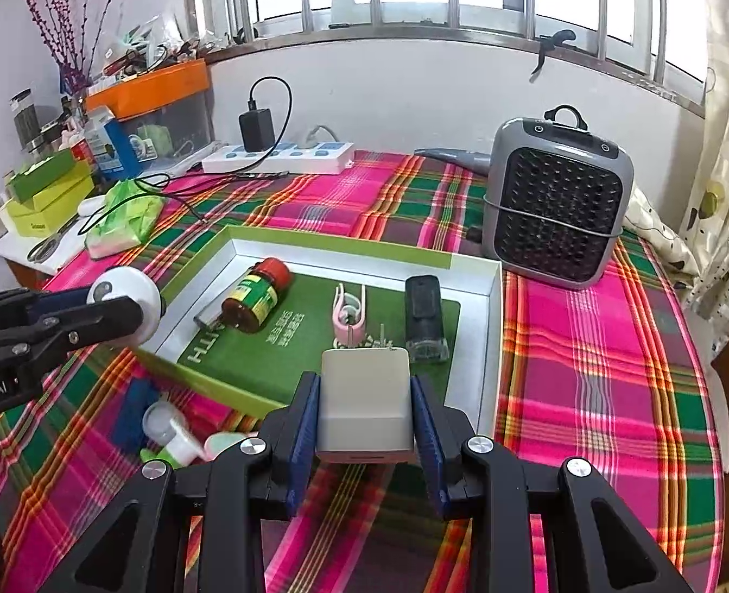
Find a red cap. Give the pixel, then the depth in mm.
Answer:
(274, 273), 243 mm

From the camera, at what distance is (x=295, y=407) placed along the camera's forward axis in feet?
0.314

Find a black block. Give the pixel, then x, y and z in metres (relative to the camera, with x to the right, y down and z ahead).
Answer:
(423, 314), at (0.038, 0.011, 0.212)

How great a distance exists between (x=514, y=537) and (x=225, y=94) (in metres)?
0.831

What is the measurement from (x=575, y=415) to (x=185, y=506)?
21.2 cm

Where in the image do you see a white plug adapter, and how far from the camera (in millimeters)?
(365, 404), 107 millimeters

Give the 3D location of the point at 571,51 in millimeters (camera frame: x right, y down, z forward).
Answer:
(361, -427, 378)

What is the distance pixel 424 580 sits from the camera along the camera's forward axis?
0.116 meters

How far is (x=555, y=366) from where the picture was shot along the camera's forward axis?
200mm

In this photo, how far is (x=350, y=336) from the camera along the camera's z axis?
0.711 feet

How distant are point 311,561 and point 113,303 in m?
0.156

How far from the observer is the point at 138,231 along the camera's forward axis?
336mm

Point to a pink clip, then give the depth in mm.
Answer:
[348, 314], 228 mm

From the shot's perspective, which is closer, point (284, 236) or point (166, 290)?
point (166, 290)

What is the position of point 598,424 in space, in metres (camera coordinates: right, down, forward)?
(0.152, 0.083, 0.166)

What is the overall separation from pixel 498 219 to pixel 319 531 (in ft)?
0.805

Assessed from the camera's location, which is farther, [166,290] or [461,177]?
[461,177]

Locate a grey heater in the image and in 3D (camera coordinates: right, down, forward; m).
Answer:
[555, 210], at (0.142, -0.064, 0.215)

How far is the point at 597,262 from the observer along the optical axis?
8.63 inches

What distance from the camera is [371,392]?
11.0 cm

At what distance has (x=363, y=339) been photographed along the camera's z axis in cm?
22.4

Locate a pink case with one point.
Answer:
(223, 445)

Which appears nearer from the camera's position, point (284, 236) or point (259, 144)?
point (284, 236)
